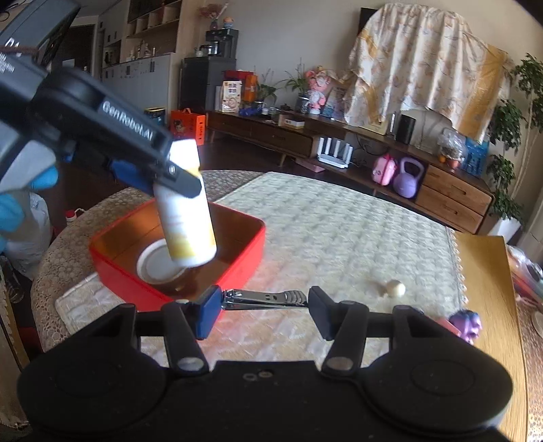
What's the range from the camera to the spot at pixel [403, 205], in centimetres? About 160.7 centimetres.
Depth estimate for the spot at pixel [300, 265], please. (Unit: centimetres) About 38.6 centimetres.
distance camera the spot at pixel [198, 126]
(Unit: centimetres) About 220.5 centimetres.
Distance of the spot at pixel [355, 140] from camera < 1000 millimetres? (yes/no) No.
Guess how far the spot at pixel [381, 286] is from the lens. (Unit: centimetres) About 36.5 centimetres.
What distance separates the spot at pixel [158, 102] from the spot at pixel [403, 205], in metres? About 2.891 metres.
